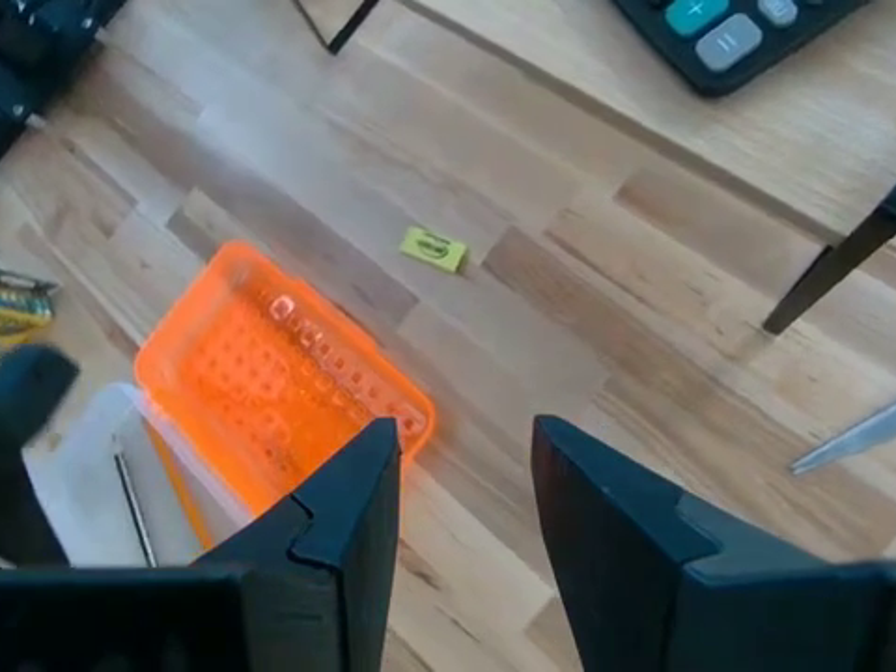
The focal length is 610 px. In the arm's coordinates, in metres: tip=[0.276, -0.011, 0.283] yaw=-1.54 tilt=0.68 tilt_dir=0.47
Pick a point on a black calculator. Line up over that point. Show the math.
Black calculator: at (723, 40)
Where the gripper would land: (591, 477)
Error right in the image ≈ 0.076 m
Error up in the image ≈ 0.174 m
Image right, in the arm's axes = (cos(yaw), sin(yaw)) = (cos(-1.54), sin(-1.54)) = (0.031, -1.000)
Image up, in the arm's axes = (-sin(yaw), cos(yaw)) = (1.000, 0.031)
Move = error right * image right + error up * image up = 0.076 * (0.031, -1.000) + 0.174 * (1.000, 0.031) = (0.176, -0.071) m
New position = tip + move = (0.276, -0.011) + (0.176, -0.071) = (0.452, -0.082) m
Distance to move = sqrt(0.176^2 + (-0.071)^2) = 0.190 m
Lined up to begin with (within 0.02 m)? 0.190 >= 0.02, so no
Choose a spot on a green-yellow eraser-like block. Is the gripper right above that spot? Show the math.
Green-yellow eraser-like block: at (432, 249)
Where the gripper would land: (591, 477)
Error right in the image ≈ -0.103 m
Error up in the image ≈ 0.165 m
Image right, in the arm's axes = (cos(yaw), sin(yaw)) = (cos(-1.54), sin(-1.54)) = (0.031, -1.000)
Image up, in the arm's axes = (-sin(yaw), cos(yaw)) = (1.000, 0.031)
Move = error right * image right + error up * image up = -0.103 * (0.031, -1.000) + 0.165 * (1.000, 0.031) = (0.162, 0.108) m
New position = tip + move = (0.276, -0.011) + (0.162, 0.108) = (0.438, 0.097) m
Distance to move = sqrt(0.162^2 + 0.108^2) = 0.195 m
Lined up (within 0.02 m)? 0.195 >= 0.02, so no
